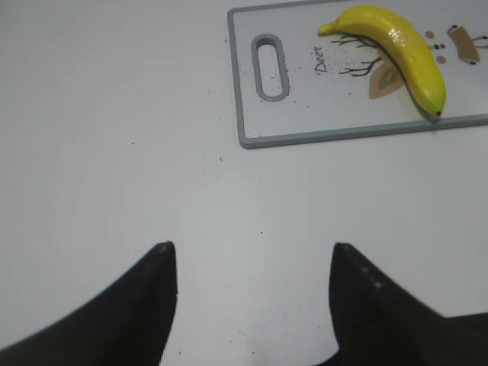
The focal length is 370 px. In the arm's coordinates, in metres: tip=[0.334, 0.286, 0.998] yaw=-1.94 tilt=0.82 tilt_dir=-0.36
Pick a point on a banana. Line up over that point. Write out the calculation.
Banana: at (377, 23)
Where the gripper would land: (252, 329)
Gap right in the picture ≈ 0.151 m
Gap up in the picture ≈ 0.339 m
Picture right, in the arm's axes = (cos(yaw), sin(yaw)) = (cos(-1.94), sin(-1.94)) = (-0.361, -0.933)
Picture up, in the arm's axes = (-sin(yaw), cos(yaw)) = (0.933, -0.361)
Move = gap right × picture right + gap up × picture up = 0.151 × (-0.361, -0.933) + 0.339 × (0.933, -0.361) = (0.262, -0.263) m
Goal = tip + move = (0.334, 0.286) + (0.262, -0.263) = (0.596, 0.023) m
Length of the move = √(0.262² + (-0.263)²) = 0.371 m
Already lined up (within 0.02 m)? 0.371 ≥ 0.02, so no
